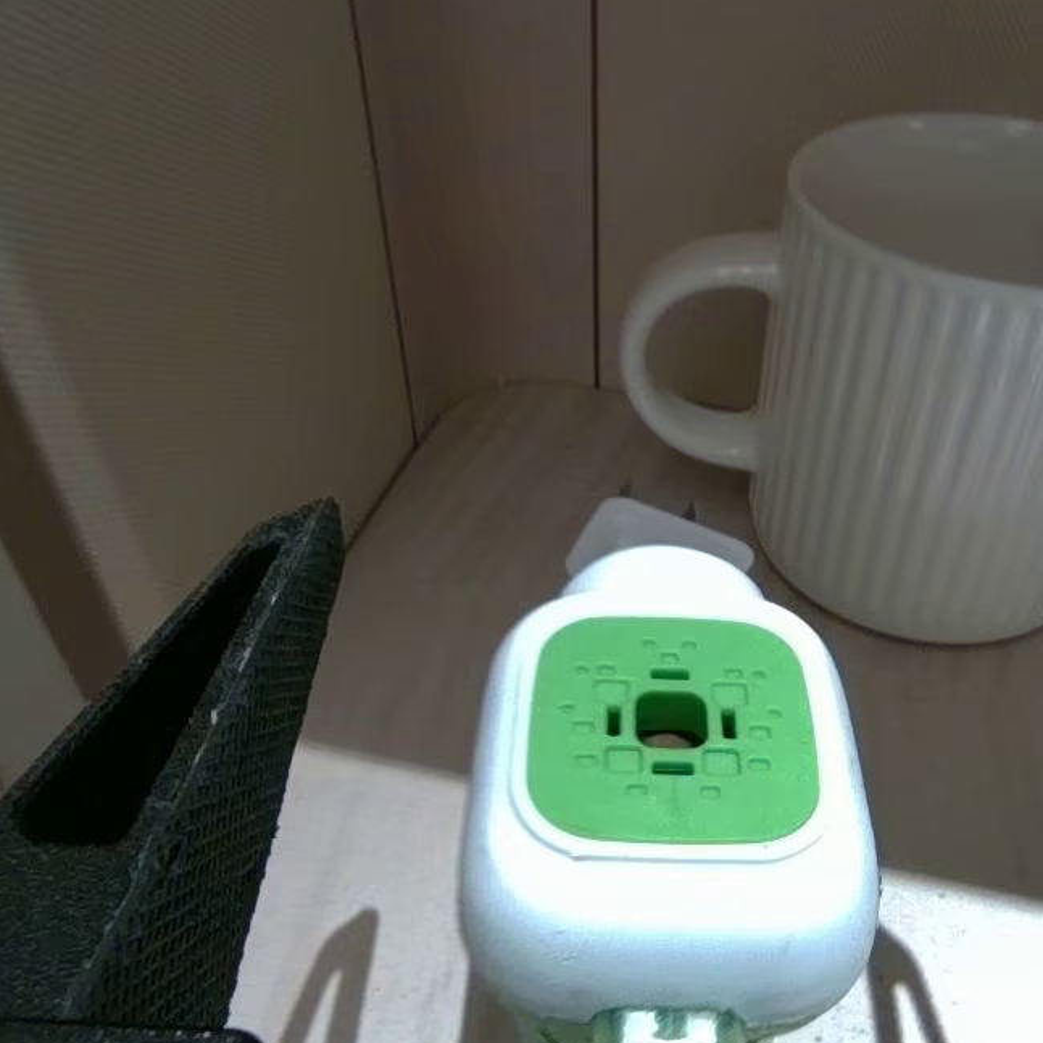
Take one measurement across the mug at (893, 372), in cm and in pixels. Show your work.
Actual span ≈ 12.4 cm
Edge pixels: (798, 591), (1004, 118)
Span in pixels = √((1004 - 798)² + (591 - 118)²) = 516 px
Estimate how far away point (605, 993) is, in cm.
11.6
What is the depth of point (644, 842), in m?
0.117
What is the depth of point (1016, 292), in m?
0.190
